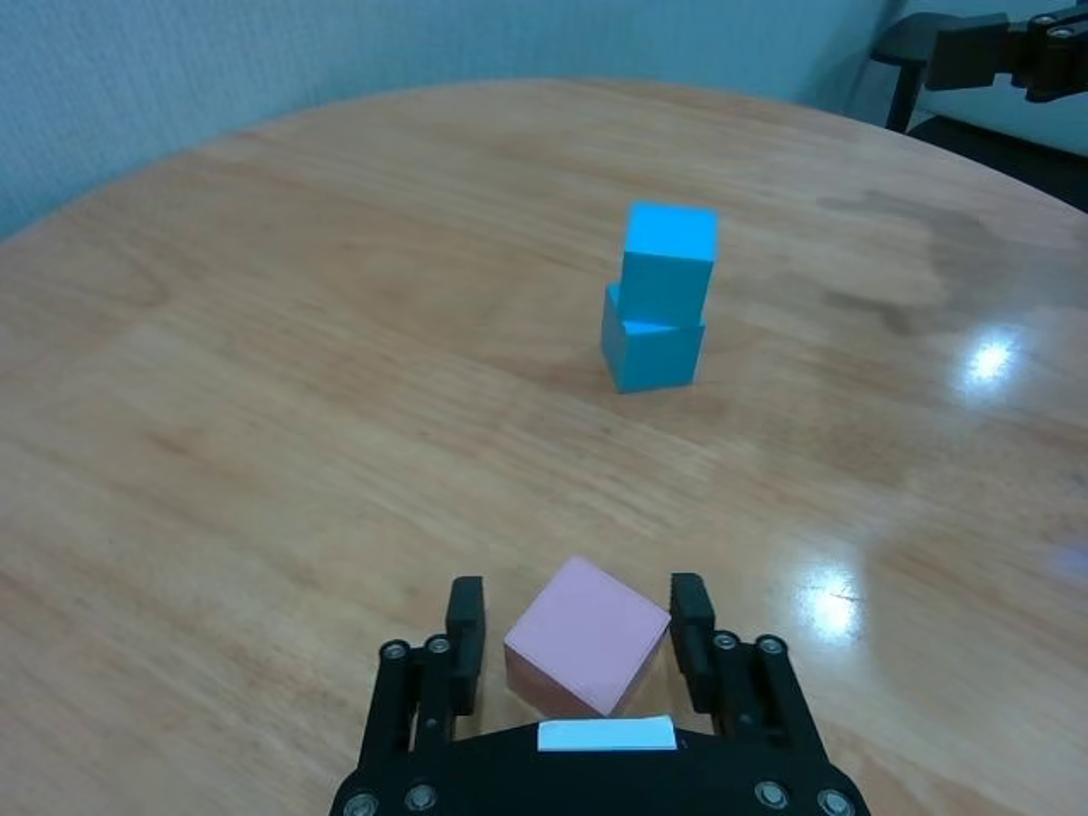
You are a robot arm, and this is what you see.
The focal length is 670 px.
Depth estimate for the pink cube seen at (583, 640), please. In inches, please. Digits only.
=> 6.3
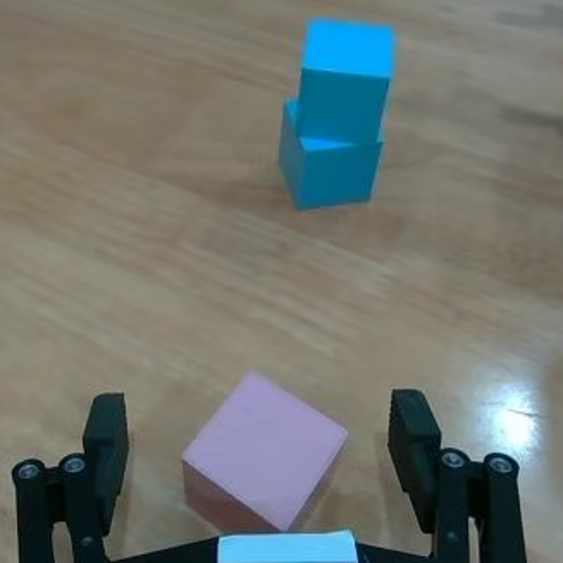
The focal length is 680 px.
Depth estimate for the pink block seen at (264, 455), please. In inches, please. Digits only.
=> 6.4
